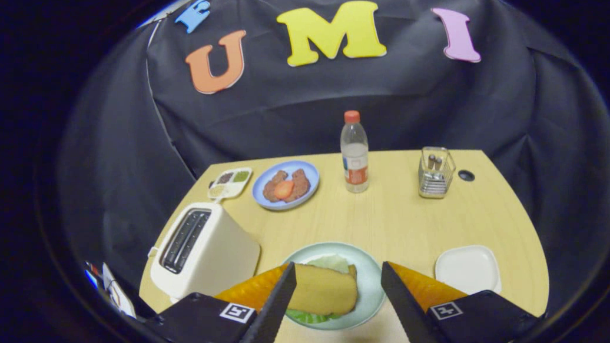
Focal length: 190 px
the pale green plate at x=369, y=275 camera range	273mm
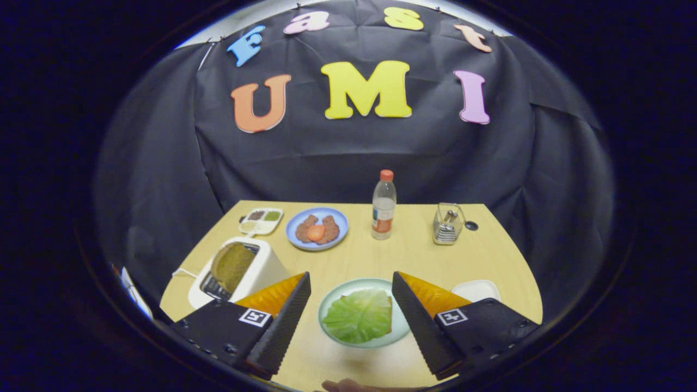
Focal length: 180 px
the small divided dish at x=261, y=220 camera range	565mm
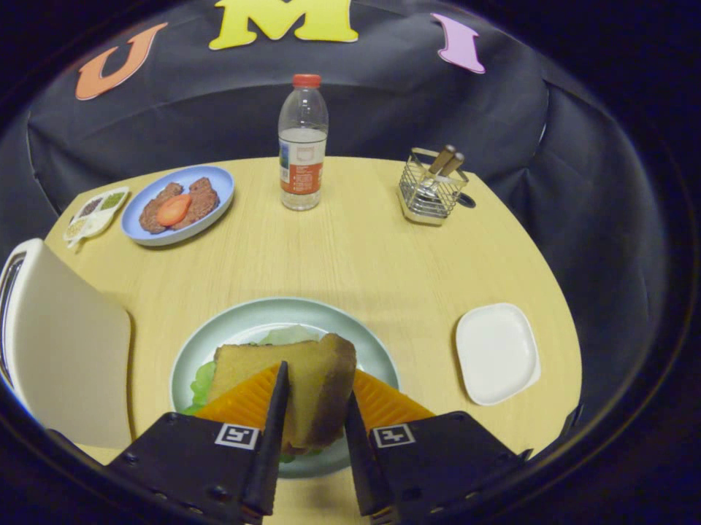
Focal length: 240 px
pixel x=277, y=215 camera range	335mm
